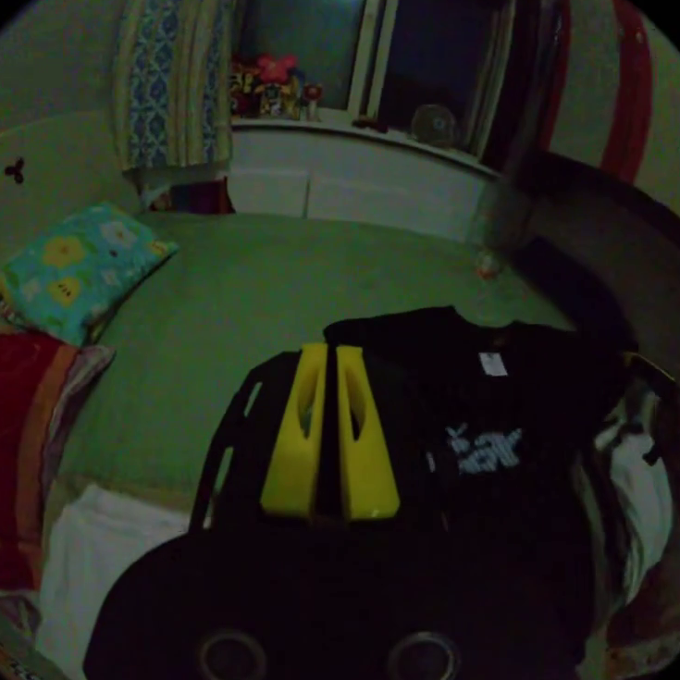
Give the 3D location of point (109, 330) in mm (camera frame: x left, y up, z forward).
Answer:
(555, 35, 478)

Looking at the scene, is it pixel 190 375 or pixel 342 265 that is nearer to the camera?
pixel 190 375

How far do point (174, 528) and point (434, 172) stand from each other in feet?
5.167

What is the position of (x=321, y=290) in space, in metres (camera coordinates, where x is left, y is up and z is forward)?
(0.050, 0.134, 0.698)

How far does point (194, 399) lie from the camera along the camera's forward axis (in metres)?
0.401

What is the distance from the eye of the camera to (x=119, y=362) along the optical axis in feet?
1.389

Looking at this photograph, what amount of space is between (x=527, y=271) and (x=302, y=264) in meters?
1.189

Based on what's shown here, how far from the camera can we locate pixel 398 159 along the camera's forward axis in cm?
108.6

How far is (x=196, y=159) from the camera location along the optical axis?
2.632ft

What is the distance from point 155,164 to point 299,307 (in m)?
0.947

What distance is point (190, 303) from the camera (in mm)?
584

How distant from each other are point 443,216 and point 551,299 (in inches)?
28.04

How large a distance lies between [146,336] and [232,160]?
0.961 m

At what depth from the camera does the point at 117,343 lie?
1.494 feet

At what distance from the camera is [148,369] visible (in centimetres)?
42.6

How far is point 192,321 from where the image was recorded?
541 mm

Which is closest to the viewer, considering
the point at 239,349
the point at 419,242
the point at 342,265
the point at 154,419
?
the point at 154,419

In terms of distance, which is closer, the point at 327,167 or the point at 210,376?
the point at 210,376

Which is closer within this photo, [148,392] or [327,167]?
[148,392]

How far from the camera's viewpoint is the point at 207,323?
54.2 cm

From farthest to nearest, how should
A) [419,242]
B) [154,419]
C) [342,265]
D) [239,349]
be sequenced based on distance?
[419,242], [342,265], [239,349], [154,419]

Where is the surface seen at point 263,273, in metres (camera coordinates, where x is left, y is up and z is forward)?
(0.222, 0.196, 0.725)

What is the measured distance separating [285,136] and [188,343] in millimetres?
1044
